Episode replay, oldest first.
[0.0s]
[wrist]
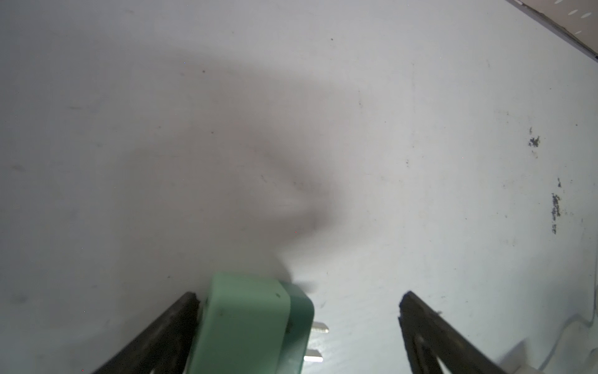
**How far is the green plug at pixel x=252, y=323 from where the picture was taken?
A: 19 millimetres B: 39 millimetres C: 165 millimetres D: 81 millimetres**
D

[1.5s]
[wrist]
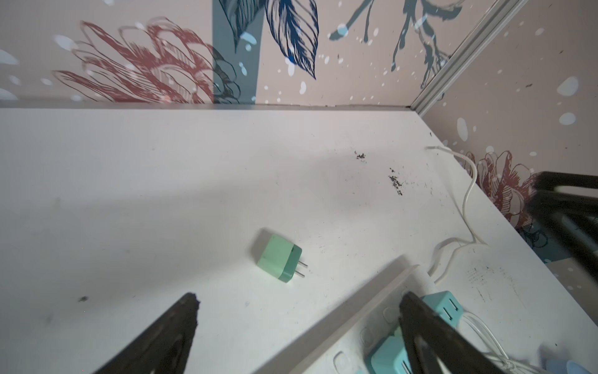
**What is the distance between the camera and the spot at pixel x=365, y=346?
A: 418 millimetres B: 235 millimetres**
B

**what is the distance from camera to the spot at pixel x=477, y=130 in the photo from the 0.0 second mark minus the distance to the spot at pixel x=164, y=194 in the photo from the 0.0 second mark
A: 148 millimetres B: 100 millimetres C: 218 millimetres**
B

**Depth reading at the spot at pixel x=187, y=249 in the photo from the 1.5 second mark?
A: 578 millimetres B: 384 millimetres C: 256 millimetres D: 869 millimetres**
C

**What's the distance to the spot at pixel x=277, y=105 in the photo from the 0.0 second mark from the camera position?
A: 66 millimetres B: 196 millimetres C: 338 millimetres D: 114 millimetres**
D

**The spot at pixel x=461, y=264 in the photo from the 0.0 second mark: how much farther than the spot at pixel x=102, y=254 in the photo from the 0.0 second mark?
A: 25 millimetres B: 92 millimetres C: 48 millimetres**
B

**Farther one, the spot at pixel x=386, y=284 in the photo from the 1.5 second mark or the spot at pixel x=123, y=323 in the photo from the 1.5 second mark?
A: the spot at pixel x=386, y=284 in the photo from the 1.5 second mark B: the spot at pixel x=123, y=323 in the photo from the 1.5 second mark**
A

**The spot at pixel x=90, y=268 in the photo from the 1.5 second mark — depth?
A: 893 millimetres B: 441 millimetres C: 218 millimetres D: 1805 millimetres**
C

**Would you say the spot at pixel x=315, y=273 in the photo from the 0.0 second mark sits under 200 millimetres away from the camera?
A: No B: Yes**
B

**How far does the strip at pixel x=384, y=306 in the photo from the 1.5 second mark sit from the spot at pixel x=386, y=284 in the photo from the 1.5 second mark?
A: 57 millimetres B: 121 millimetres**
A

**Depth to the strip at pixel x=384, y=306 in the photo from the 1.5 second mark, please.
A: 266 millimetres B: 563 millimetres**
A

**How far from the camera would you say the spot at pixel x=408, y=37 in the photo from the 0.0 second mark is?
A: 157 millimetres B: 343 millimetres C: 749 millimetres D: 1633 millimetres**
A

